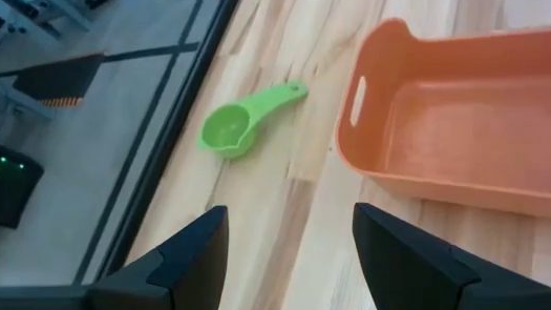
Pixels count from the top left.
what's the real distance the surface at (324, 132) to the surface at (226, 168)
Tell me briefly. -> About 13.5 cm apart.
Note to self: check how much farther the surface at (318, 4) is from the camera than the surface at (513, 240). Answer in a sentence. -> It's 23.0 cm farther away.
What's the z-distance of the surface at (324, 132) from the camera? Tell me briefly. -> Depth: 38.8 cm.
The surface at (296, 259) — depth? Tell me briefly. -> About 33.1 cm.
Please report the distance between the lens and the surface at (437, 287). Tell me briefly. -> About 6.5 cm from the camera.
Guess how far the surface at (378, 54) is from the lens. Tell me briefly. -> 30.5 cm.
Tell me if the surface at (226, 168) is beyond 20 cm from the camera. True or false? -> true
